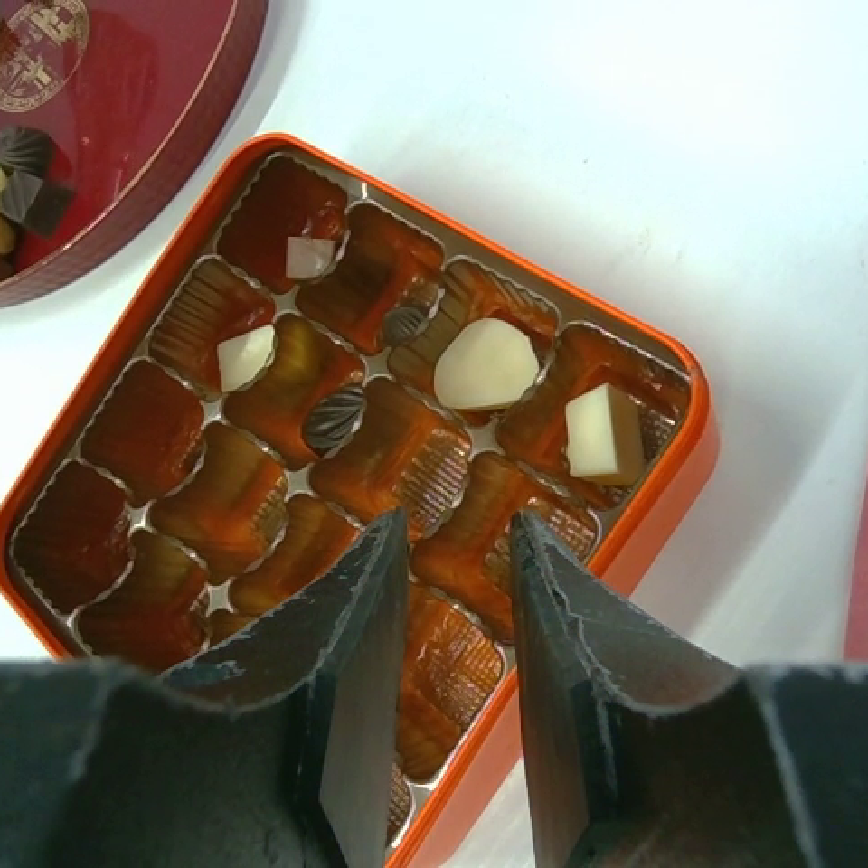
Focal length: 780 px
If you push the red plate at (120, 73) toward the centre of the photo, on which side of it are you, left or right? Left
Which side of the frame should the arm head for if it wants to touch the orange box at (172, 507): left or right? Left
